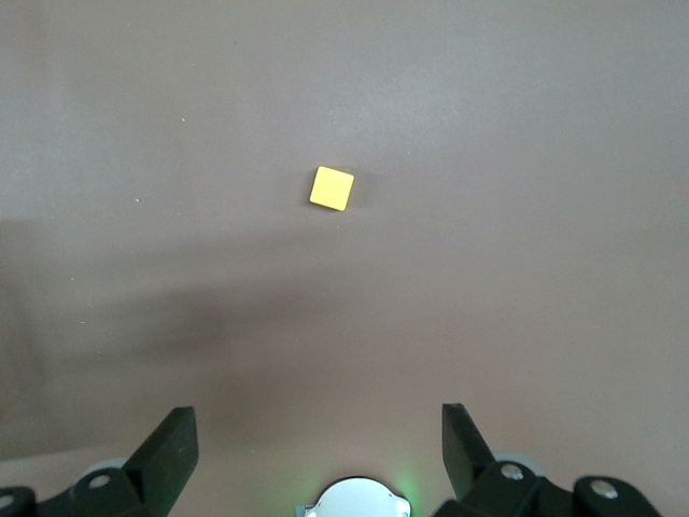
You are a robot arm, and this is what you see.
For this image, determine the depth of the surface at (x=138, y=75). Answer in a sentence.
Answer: From the viewpoint of this photo, the surface at (x=138, y=75) is 57.9 cm away.
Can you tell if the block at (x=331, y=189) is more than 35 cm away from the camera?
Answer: yes
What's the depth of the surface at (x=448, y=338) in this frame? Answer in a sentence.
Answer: Judging by eye, the surface at (x=448, y=338) is 67.9 cm from the camera.
